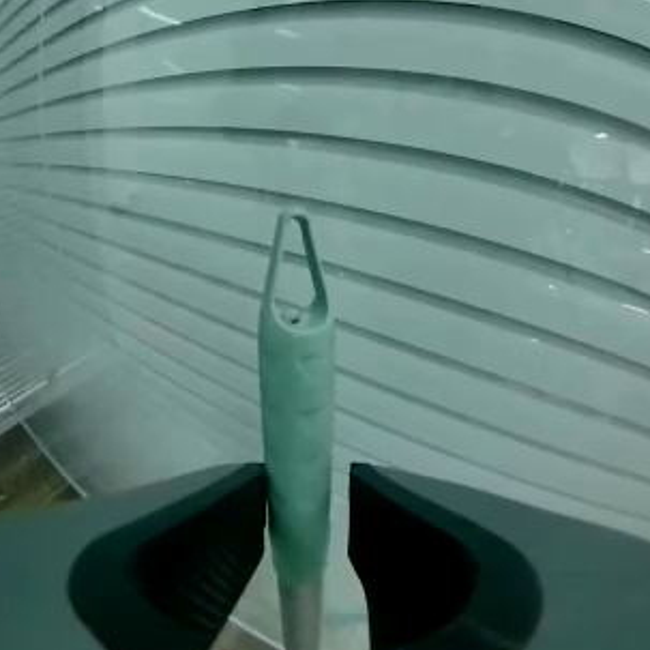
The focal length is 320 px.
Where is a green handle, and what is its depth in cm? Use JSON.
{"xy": [292, 342], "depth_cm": 9.0}
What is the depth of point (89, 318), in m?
0.227
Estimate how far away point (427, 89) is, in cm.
7.9
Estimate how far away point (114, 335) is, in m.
0.215
